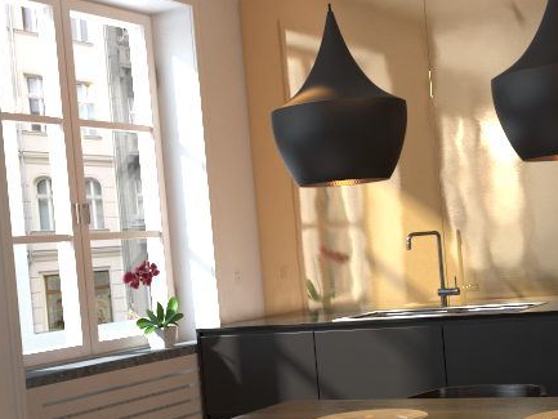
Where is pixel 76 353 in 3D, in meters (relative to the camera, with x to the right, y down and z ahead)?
(-0.91, 0.65, 5.12)

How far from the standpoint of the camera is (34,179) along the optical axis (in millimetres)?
49524

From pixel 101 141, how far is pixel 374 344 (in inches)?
1876

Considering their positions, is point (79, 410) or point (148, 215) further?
point (148, 215)

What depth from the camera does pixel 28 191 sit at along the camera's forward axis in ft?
162

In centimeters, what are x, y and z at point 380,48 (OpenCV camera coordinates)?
(51, -81, 578)

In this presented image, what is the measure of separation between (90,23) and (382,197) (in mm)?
48275

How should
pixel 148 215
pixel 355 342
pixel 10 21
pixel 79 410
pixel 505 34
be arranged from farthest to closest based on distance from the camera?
pixel 10 21 → pixel 148 215 → pixel 505 34 → pixel 355 342 → pixel 79 410

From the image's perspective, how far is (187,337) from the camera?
19.1 feet

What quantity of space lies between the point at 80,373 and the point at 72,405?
143 mm

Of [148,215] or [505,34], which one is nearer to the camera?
[505,34]

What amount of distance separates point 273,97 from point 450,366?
6.32 feet

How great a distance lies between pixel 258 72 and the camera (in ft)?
20.1

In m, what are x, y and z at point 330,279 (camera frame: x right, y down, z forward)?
(0.27, 0.36, 5.93)

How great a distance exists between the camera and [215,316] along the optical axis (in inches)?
225

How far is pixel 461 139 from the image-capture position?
18.3 ft

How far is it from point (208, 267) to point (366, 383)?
112 cm

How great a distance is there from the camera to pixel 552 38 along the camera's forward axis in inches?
119

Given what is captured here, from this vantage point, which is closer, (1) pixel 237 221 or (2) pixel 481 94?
(2) pixel 481 94

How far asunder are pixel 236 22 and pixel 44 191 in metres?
44.7

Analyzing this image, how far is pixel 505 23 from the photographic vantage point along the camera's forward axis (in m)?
5.46

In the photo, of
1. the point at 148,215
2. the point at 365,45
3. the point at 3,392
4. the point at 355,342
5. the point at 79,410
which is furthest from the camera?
the point at 148,215

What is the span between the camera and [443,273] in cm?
562
